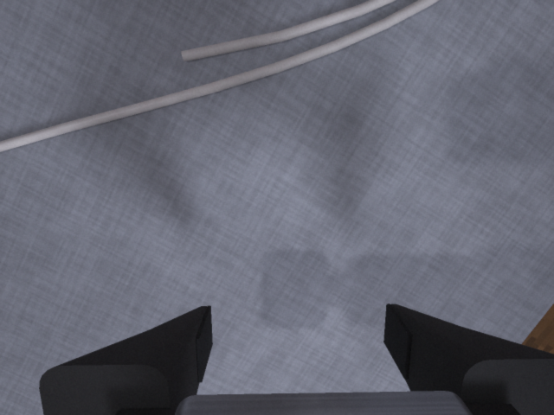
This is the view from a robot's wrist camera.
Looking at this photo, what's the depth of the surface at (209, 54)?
around 13 centimeters

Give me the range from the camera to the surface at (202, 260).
around 15 centimeters

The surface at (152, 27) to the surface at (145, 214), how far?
around 8 centimeters

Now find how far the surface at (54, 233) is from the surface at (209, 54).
around 10 centimeters

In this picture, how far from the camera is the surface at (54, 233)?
around 15 centimeters

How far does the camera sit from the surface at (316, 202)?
around 15 centimeters

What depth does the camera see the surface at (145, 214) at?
around 15 centimeters

